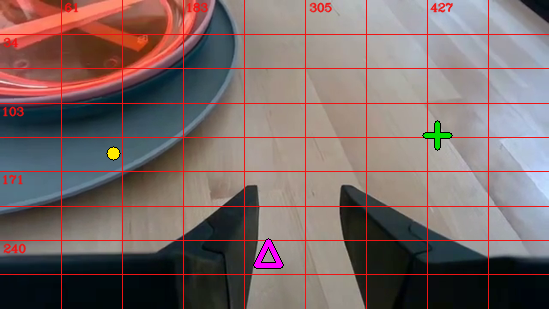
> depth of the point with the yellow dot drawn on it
14.7 cm
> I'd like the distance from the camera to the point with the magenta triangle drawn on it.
14.7 cm
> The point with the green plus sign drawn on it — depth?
21.9 cm
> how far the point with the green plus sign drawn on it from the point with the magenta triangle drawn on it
16.4 cm
